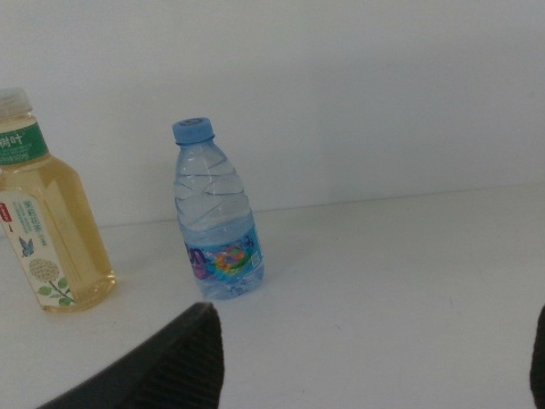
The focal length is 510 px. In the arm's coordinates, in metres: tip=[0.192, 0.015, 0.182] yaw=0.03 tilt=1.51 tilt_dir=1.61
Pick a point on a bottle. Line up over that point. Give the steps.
Bottle: at (39, 202)
Spot straight below the gripper: below the image
Error right in the image ≈ -0.284 m
Error up in the image ≈ 0.310 m
Image right, in the arm's axes = (cos(yaw), sin(yaw)) = (cos(0.03), sin(0.03)) = (1.000, 0.030)
Image up, in the arm's axes = (-sin(yaw), cos(yaw)) = (-0.030, 1.000)
Move = error right · image right + error up · image up = -0.284 · (1.000, 0.030) + 0.310 · (-0.030, 1.000) = (-0.293, 0.301) m
New position = tip + move = (0.192, 0.015) + (-0.293, 0.301) = (-0.101, 0.316) m
Distance to move = √((-0.293)² + 0.301²) = 0.420 m
Lined up to begin with (within 0.02 m)? 0.420 ≥ 0.02, so no
